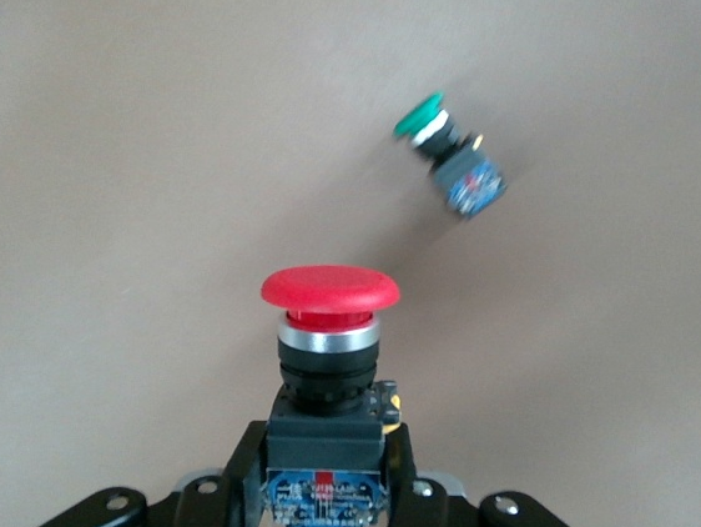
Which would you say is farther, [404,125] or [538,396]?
[538,396]

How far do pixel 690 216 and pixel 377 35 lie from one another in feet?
0.821

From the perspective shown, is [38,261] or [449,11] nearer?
[449,11]

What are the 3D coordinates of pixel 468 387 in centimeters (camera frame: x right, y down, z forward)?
(9.5, 10.0, 38.5)

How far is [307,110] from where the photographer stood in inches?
13.40

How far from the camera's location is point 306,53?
0.330 m

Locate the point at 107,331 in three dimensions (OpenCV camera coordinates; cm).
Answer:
(-20.4, 5.7, 40.7)

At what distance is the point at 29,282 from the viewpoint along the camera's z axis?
40.3 centimetres

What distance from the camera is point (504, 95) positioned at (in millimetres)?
323

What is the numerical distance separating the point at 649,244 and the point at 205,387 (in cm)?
36.6

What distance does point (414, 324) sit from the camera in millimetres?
375

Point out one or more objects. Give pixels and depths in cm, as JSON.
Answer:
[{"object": "red button", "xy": [329, 294], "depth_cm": 13.0}, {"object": "green button", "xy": [447, 150], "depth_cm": 31.1}]

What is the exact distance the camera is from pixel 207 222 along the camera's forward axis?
37.1cm

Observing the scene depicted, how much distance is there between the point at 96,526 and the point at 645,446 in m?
0.419

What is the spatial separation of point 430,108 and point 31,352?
39.0cm

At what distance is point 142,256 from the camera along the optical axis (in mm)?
385

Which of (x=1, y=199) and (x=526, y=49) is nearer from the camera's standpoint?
(x=526, y=49)

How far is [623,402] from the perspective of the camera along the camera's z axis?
374 millimetres
